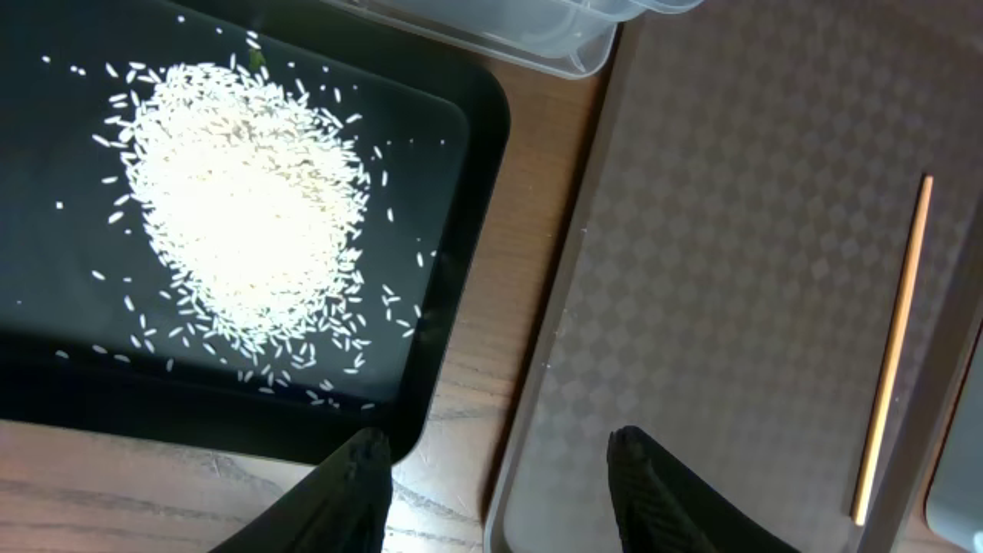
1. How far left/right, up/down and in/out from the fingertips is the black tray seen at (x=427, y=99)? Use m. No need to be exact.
left by 0.03, up by 0.04 and forward by 0.18
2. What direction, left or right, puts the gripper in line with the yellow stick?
right
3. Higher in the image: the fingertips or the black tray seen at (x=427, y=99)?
the black tray seen at (x=427, y=99)
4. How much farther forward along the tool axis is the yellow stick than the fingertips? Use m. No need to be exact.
0.23
